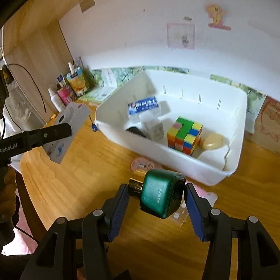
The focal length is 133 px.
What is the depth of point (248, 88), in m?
0.239
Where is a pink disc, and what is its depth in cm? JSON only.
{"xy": [142, 165], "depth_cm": 26.2}
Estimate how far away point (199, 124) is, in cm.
24.9
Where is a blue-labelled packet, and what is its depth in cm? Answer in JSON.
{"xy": [143, 106], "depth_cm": 33.2}
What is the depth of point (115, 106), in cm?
32.2
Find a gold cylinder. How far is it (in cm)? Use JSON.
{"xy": [134, 186], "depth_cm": 10.4}
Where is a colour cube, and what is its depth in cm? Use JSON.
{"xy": [185, 136], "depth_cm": 23.9}
